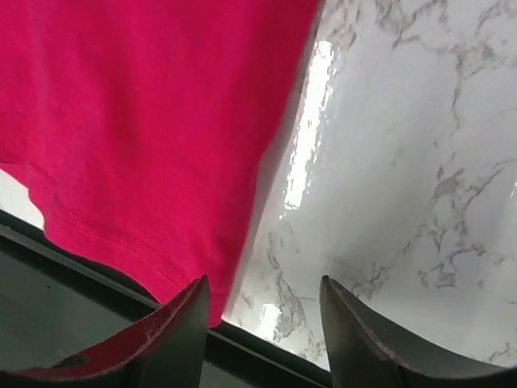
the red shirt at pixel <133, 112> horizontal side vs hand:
Left
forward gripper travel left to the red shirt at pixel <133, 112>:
0.061 metres
